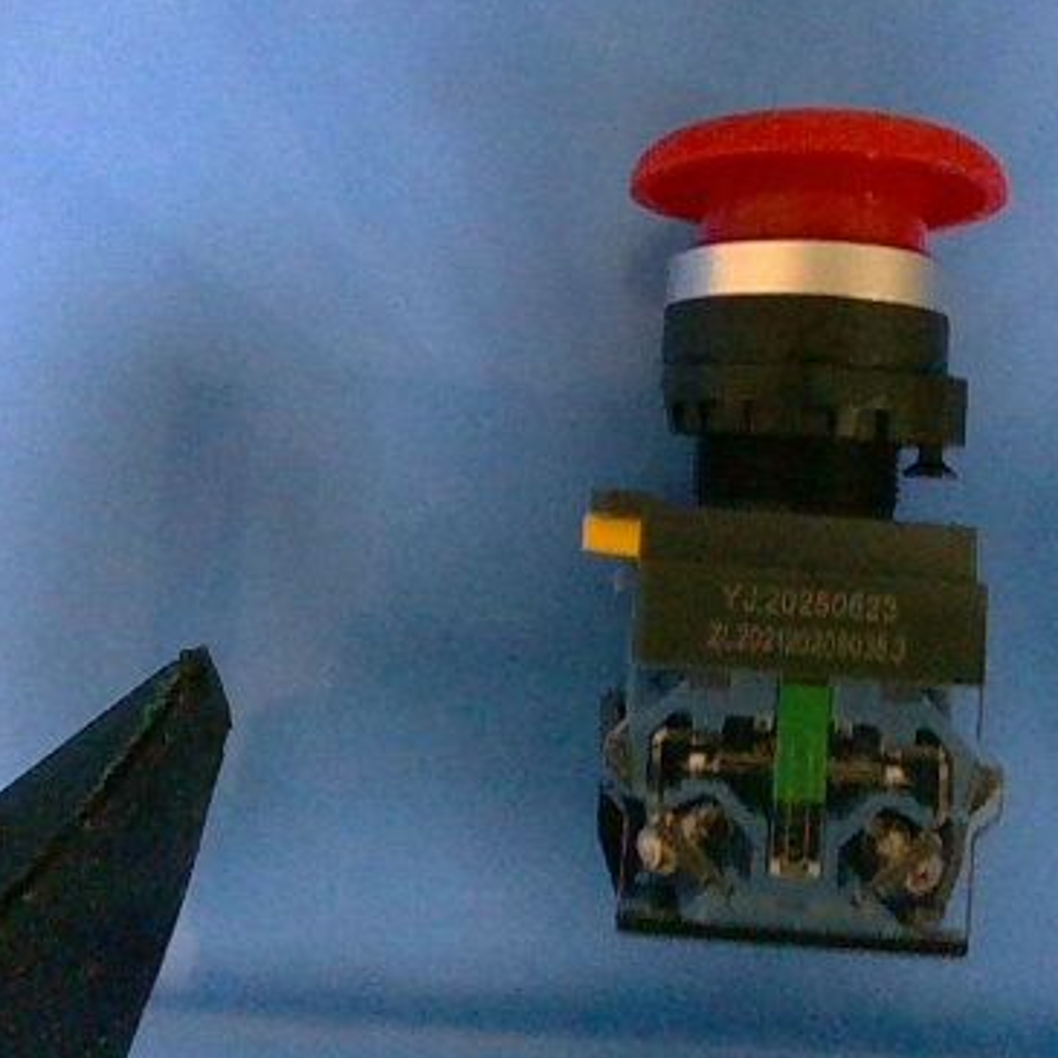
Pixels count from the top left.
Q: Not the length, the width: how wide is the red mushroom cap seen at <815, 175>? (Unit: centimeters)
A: 1.2 centimeters.
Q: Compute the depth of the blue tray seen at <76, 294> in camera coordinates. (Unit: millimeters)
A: 139 millimeters.
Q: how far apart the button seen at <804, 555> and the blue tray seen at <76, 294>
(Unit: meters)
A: 0.092 meters.
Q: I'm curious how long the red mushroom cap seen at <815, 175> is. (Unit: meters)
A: 0.034 meters.
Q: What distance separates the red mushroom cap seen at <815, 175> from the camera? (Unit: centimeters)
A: 10.4 centimeters.
